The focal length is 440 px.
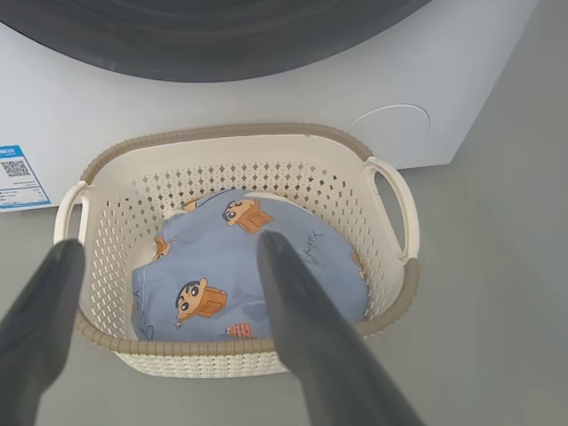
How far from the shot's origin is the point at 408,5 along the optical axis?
33.6 cm

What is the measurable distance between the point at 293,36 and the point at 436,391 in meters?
0.339

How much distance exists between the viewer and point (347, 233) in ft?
1.544

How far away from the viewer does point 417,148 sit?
549 millimetres

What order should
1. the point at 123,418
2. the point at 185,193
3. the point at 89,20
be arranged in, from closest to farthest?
1. the point at 89,20
2. the point at 123,418
3. the point at 185,193

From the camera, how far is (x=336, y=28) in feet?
1.117

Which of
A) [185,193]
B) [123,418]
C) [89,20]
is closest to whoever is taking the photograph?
[89,20]

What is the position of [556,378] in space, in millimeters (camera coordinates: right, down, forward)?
(241, 148, 472)

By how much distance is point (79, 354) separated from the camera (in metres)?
0.426

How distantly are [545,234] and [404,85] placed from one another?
24.4 centimetres

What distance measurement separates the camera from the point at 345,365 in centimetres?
8.0

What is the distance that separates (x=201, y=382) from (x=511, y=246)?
14.39 inches

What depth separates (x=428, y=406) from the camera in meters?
0.444

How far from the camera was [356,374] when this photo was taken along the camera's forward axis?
78 mm

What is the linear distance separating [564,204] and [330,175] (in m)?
0.301

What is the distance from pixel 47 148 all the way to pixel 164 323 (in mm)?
216

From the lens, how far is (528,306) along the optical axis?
51.0 cm

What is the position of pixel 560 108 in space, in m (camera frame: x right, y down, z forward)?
(0.379, -0.149, 0.693)

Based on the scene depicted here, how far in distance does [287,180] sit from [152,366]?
23.5cm

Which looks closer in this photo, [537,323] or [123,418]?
[123,418]

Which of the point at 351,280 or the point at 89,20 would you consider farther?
the point at 351,280

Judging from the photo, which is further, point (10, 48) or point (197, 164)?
point (197, 164)

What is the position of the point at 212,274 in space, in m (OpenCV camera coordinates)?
(-0.064, 0.056, 0.401)
